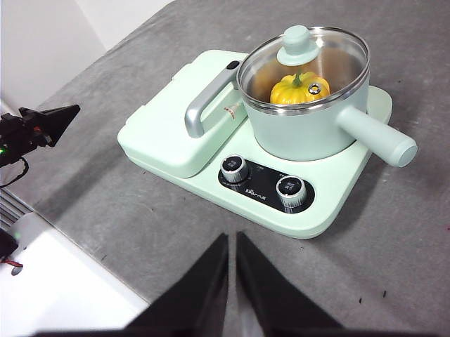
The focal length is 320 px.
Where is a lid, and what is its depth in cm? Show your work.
Position in the image: (325, 59)
Edge pixels: (239, 70), (368, 70)
Apparent span = 368 - 239 = 129 px
True span ≈ 15.7 cm
Distance = focal length * true span / apparent span = 320 * 15.7 / 129 = 38.9 cm
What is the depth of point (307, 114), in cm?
34.3
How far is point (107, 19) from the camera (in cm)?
136.6
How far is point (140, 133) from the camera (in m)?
0.491
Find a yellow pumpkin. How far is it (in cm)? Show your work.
Position in the image: (291, 90)
Edge pixels: (271, 90), (328, 86)
Apparent span = sqrt((328 - 271)^2 + (90 - 86)^2) = 57 px
True span ≈ 7.5 cm
Distance = focal length * true span / apparent span = 320 * 7.5 / 57 = 42.1 cm
